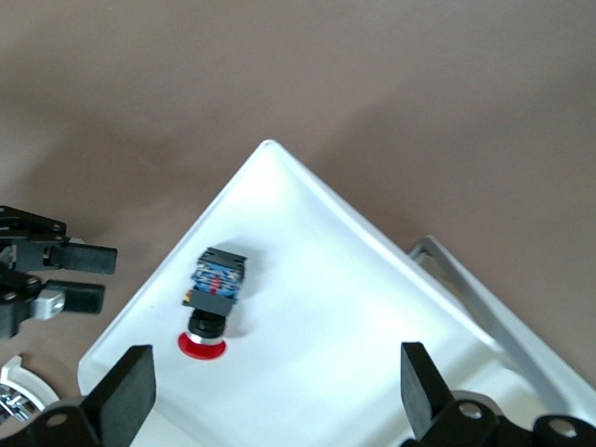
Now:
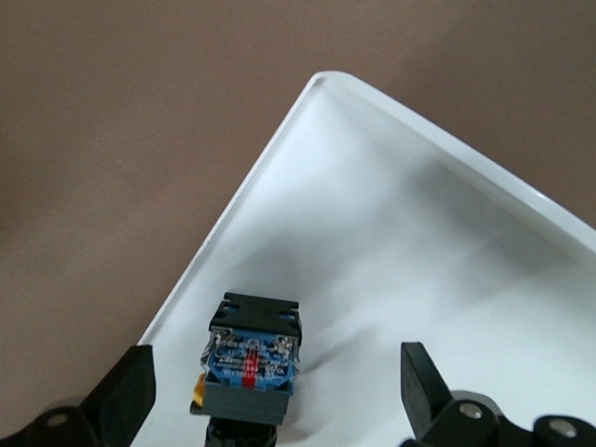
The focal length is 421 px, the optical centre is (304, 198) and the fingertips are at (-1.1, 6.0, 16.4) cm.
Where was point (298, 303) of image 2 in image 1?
[246, 257]
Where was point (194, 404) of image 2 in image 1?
[185, 301]
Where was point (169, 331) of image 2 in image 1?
[175, 264]
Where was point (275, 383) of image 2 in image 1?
[227, 294]
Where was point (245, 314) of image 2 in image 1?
[216, 257]
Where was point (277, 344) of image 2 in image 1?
[231, 274]
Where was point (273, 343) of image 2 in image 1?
[228, 273]
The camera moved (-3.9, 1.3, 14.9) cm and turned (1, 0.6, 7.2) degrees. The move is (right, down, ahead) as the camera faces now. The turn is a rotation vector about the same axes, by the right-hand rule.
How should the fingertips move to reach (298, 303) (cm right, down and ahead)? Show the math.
Same point in image 1: (246, 257)
Lens distortion: small
Without the rotation = (246, 257) rotated by (-1, -0.6, -7.2) degrees = (250, 272)
Shift in x = 250 − 298 = -48 px
Pixels from centre = 250 − 304 = -54 px
Depth = (focal length × move right − pixels from centre × move ahead) / shift = (421 × (-3.9) − (-54) × 14.9) / (-48) = (-1641.9 − (-804.6)) / (-48) = -837.3 / (-48) = 17.4 cm
Right of the camera = (x − centre x) × depth / focal length = (298 − 304) × 17.4 / 421 = -0.2 cm
Down from the camera = (y − centre y) × depth / focal length = (303 − 198) × 17.4 / 421 = 4.3 cm
Offset = (right, down, depth) − fingertips = (-0.2, 4.3, 17.4) − (-1.1, 6.0, 16.4) = (0.9, -1.7, 1.0) cm
Would the fingertips close on that exact spot? maybe
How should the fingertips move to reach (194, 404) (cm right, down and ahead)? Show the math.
Same point in image 1: (185, 301)
Lens distortion: small
Without the rotation = (185, 301) rotated by (-1, -0.6, -7.2) degrees = (194, 324)
Shift in y = 324 − 404 = -80 px
Pixels from centre = 324 − 198 = 126 px
Depth = (focal length × move down − pixels from centre × move ahead) / shift = (421 × 1.3 − 126 × 14.9) / (-80) = (547.3 − 1877.4) / (-80) = -1330.1 / (-80) = 16.6 cm
Right of the camera = (x − centre x) × depth / focal length = (194 − 304) × 16.6 / 421 = -4.3 cm
Down from the camera = (y − centre y) × depth / focal length = (404 − 198) × 16.6 / 421 = 8.1 cm
Offset = (right, down, depth) − fingertips = (-4.3, 8.1, 16.6) − (-1.1, 6.0, 16.4) = (-3.2, 2.1, 0.2) cm
Would the fingertips close on that exact spot? no
